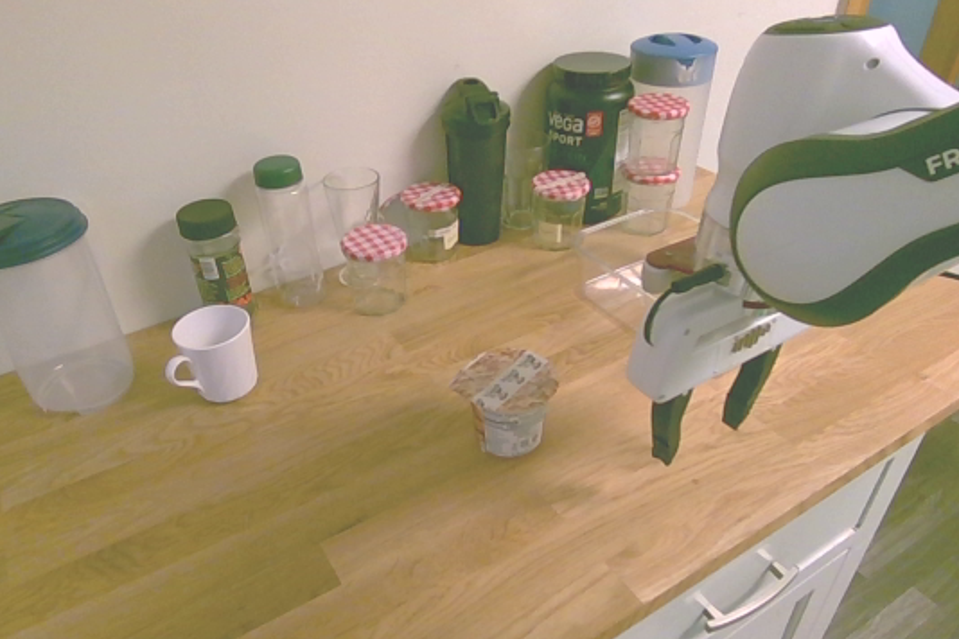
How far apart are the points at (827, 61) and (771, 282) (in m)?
0.143
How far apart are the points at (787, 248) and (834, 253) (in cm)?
2.2
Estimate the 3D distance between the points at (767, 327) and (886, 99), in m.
0.198
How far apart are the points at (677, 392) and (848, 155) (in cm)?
24.8
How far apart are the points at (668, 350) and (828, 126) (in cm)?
17.0
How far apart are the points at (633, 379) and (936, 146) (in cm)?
26.3
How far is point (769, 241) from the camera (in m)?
0.367
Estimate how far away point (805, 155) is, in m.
0.354
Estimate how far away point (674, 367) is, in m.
0.511
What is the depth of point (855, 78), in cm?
41.0
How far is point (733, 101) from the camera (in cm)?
46.2
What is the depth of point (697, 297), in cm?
50.7
